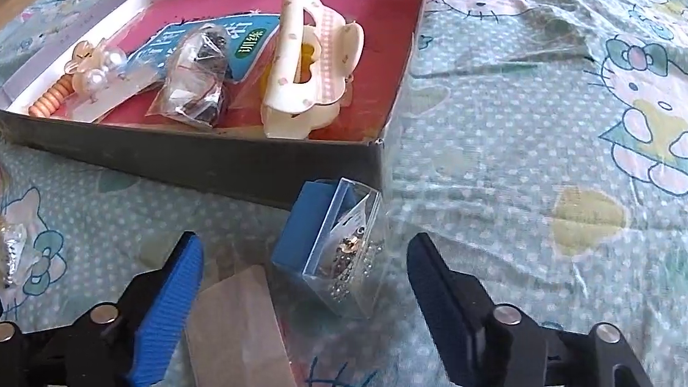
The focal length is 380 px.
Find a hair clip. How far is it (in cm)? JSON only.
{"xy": [296, 109], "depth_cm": 14.2}
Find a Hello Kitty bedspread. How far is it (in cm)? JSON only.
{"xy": [599, 153], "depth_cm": 12.7}
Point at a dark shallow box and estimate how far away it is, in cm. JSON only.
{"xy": [242, 164], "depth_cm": 13.7}
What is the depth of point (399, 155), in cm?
15.8
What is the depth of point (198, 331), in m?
0.122
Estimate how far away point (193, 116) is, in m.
0.171
